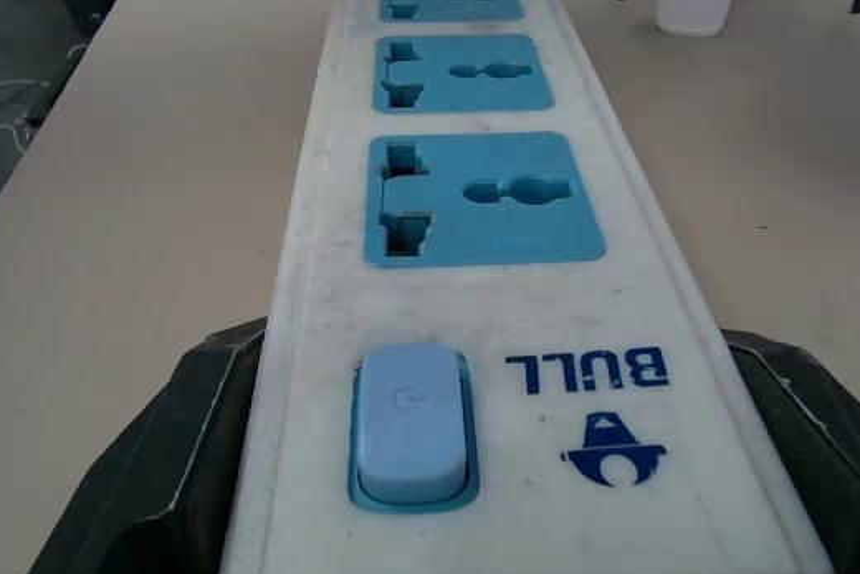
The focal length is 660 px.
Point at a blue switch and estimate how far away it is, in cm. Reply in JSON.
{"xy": [412, 459], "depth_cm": 6.1}
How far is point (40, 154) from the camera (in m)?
0.185
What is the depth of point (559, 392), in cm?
6.9
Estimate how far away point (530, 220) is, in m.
0.090
